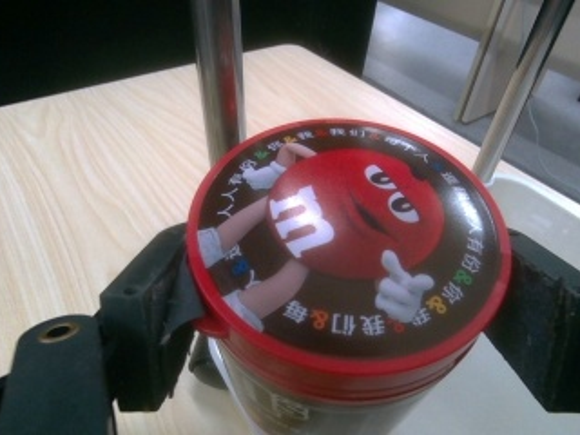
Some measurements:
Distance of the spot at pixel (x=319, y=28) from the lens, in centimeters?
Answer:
110.0 centimeters.
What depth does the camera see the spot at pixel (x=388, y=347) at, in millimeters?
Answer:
65 millimeters.
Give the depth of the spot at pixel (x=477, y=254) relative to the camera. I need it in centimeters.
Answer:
7.6 centimeters.
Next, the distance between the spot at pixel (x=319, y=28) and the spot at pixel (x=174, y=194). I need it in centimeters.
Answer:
94.4 centimeters.
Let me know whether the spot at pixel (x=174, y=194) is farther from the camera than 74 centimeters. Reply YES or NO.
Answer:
NO.
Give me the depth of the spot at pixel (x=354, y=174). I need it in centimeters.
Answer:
8.7 centimeters.
